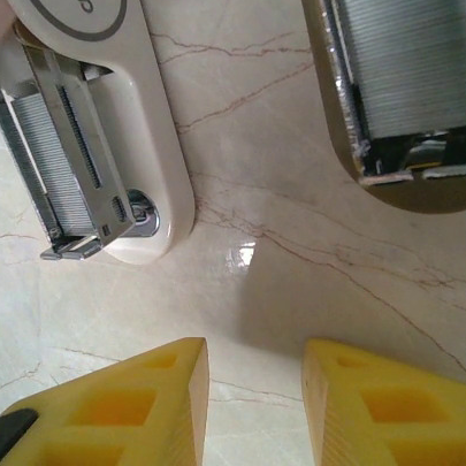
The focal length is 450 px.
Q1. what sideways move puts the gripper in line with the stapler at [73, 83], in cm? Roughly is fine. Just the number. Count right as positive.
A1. -3

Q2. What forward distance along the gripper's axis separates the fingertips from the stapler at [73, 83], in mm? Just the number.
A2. 8

